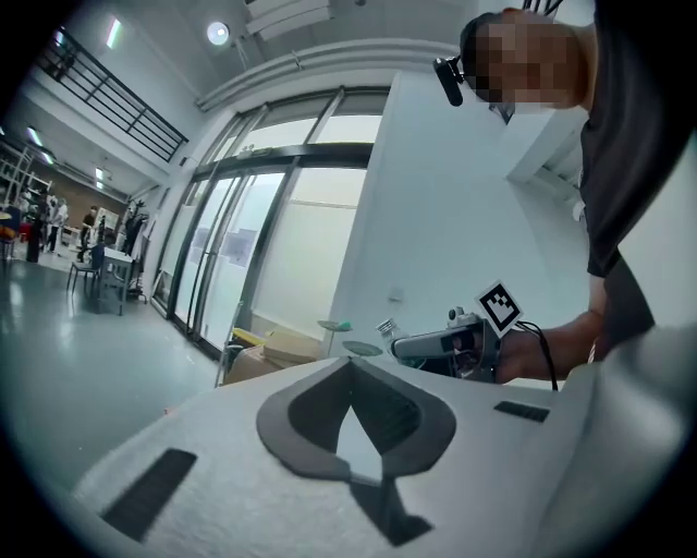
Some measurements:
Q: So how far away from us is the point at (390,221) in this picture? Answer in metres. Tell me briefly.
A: I'd estimate 1.06 meters.
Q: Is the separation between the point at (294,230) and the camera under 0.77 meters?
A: no
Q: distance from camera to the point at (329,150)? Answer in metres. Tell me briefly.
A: It's about 1.57 meters away.
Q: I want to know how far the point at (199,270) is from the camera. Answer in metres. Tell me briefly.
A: I'd estimate 1.74 meters.
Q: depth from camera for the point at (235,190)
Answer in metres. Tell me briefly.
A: Looks like 1.87 meters.
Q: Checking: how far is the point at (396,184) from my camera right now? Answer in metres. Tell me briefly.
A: Somewhere near 1.09 meters.
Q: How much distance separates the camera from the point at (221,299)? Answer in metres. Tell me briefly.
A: 1.65 meters.
